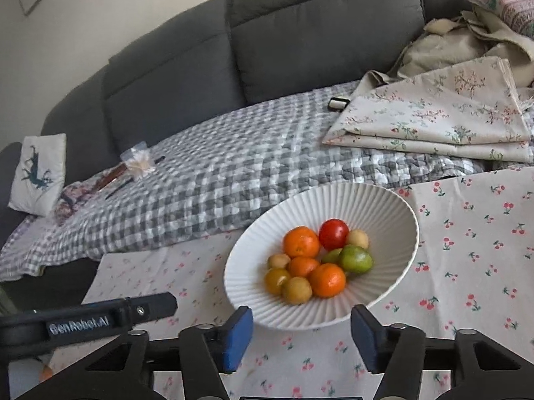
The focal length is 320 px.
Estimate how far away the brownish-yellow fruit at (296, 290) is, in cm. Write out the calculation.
True span ≈ 2.9 cm
Edges: (282, 290), (312, 290)
Apparent span = 312 - 282 = 30 px
Distance = focal length * true span / apparent span = 320 * 2.9 / 30 = 30.9 cm
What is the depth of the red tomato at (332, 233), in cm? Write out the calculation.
True span ≈ 3.5 cm
Edges: (318, 238), (348, 229)
Apparent span = sqrt((348 - 318)^2 + (238 - 229)^2) = 31 px
Distance = focal length * true span / apparent span = 320 * 3.5 / 31 = 36.1 cm
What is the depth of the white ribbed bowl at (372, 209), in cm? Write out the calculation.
True span ≈ 21.1 cm
Edges: (229, 301), (413, 212)
Apparent span = sqrt((413 - 229)^2 + (301 - 212)^2) = 204 px
Distance = focal length * true span / apparent span = 320 * 21.1 / 204 = 33.1 cm
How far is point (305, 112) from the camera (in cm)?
67.4
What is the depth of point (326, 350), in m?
0.276
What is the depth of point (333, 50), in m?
0.730
